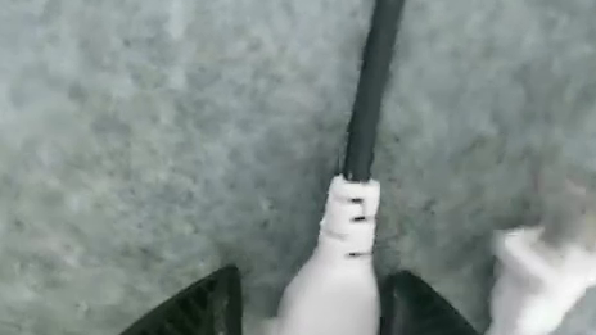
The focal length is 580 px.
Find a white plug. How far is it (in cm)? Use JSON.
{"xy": [321, 331], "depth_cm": 11.2}
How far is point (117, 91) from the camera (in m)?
0.11
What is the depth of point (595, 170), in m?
0.12
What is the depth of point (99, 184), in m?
0.11
